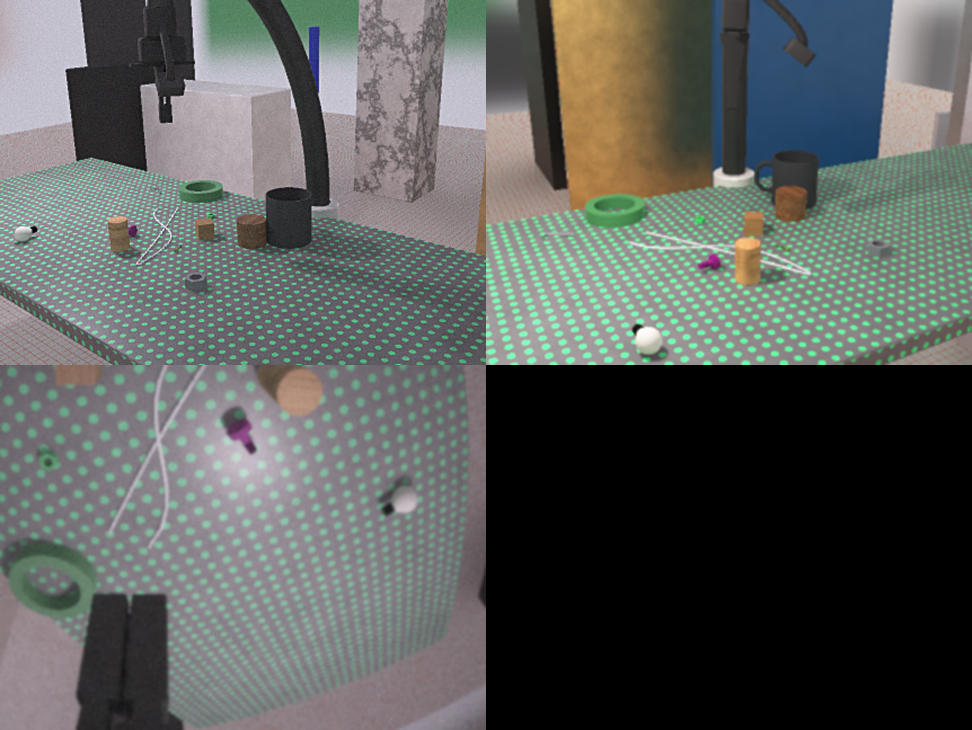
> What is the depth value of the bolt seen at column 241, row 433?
11.8 in
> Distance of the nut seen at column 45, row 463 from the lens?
11.7 in
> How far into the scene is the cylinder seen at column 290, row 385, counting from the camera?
9.6 in
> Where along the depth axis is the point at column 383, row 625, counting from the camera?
23.8 in
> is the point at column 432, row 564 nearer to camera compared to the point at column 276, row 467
no
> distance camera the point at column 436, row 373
12.5 in
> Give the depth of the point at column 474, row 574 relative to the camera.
72.3 in
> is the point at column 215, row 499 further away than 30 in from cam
no
